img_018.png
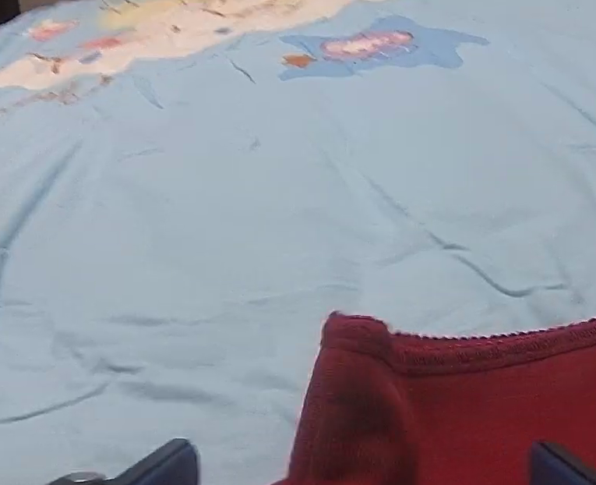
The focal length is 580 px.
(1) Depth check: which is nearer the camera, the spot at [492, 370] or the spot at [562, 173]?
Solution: The spot at [492, 370]
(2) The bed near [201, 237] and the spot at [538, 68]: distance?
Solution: Roughly 16.4 inches
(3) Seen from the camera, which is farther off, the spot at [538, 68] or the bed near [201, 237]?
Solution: The spot at [538, 68]
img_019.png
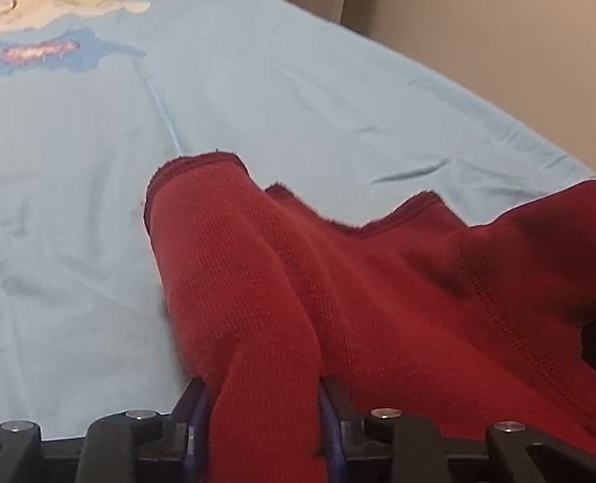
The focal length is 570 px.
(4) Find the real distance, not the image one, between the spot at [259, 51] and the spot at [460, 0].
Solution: Roughly 62.6 inches
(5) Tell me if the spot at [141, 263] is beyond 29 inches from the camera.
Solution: No
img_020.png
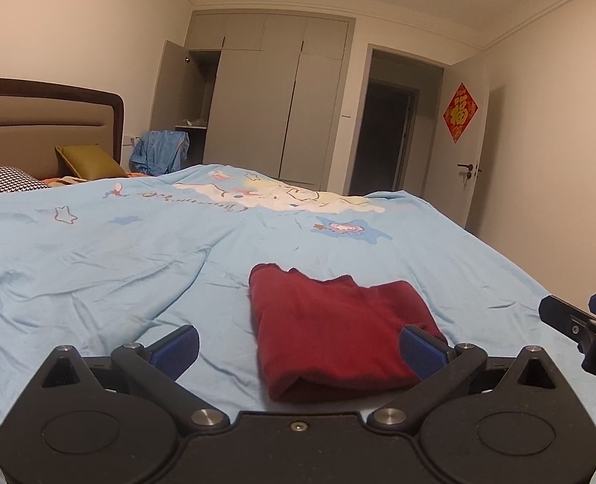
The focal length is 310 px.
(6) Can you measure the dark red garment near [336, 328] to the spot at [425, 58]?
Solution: Roughly 133.4 inches
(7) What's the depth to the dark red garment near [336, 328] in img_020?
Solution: Roughly 14.3 inches
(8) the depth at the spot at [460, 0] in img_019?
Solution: Roughly 79.7 inches
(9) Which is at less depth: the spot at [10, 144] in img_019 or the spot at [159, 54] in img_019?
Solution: The spot at [10, 144] in img_019
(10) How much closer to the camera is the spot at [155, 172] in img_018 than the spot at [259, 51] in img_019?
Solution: 12.0 inches
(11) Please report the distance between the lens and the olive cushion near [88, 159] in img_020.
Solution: Roughly 59.0 inches
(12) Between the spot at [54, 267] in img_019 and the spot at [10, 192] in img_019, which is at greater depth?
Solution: The spot at [10, 192] in img_019
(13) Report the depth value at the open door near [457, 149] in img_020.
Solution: Roughly 94.9 inches
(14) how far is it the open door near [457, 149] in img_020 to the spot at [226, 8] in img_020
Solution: Roughly 114.7 inches
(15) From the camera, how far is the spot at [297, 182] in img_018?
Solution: Roughly 16.2 inches
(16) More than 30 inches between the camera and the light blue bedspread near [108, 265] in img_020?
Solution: No
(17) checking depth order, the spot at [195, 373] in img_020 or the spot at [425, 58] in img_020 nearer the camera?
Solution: The spot at [195, 373] in img_020
